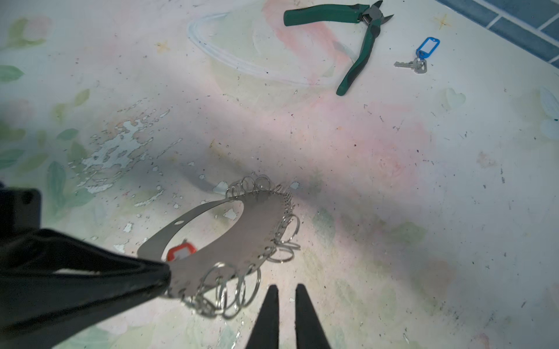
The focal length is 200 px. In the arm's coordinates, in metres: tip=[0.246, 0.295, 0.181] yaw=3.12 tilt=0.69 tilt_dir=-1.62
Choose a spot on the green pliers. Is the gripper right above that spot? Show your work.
Green pliers: pixel (348, 13)
Going straight down, the gripper lands at: (279, 254)
Offset right in the picture ≈ 0.111 m
Offset up in the picture ≈ 0.348 m
Picture right, in the arm's axes = (cos(yaw), sin(yaw)) = (cos(3.12), sin(3.12)) = (-1.000, 0.022)
Picture up, in the arm's axes = (-sin(yaw), cos(yaw)) = (-0.022, -1.000)
Move = offset right × picture right + offset up × picture up = 0.111 × (-1.000, 0.022) + 0.348 × (-0.022, -1.000) = (-0.119, -0.346) m
New position = tip + move = (0.246, 0.295) + (-0.119, -0.346) = (0.127, -0.051) m
Distance to move = √((-0.119)² + (-0.346)²) = 0.366 m
Lined up (within 0.02 m)? 0.366 ≥ 0.02, so no
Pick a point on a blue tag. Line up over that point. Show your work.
Blue tag: pixel (428, 47)
Going straight down, the gripper lands at: (279, 254)
Offset right in the picture ≈ 0.246 m
Offset up in the picture ≈ 0.305 m
Picture right, in the arm's axes = (cos(yaw), sin(yaw)) = (cos(3.12), sin(3.12)) = (-1.000, 0.022)
Picture up, in the arm's axes = (-sin(yaw), cos(yaw)) = (-0.022, -1.000)
Move = offset right × picture right + offset up × picture up = 0.246 × (-1.000, 0.022) + 0.305 × (-0.022, -1.000) = (-0.253, -0.300) m
New position = tip + move = (0.246, 0.295) + (-0.253, -0.300) = (-0.007, -0.005) m
Distance to move = √((-0.253)² + (-0.300)²) = 0.392 m
Lined up to begin with (within 0.02 m)? 0.392 ≥ 0.02, so no
